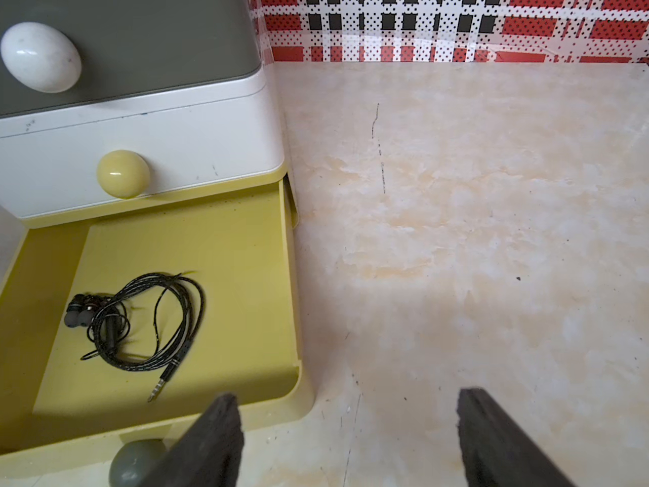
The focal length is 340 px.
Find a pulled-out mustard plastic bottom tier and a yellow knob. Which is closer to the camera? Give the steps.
Pulled-out mustard plastic bottom tier: pixel (45, 411), depth ≈ 23.6 cm
Yellow knob: pixel (122, 167), depth ≈ 21.1 cm
Compare the depths: 21.1 < 23.6
Closer to the camera: yellow knob
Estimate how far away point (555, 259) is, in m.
0.291
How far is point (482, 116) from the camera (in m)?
0.411
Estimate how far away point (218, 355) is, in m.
0.253
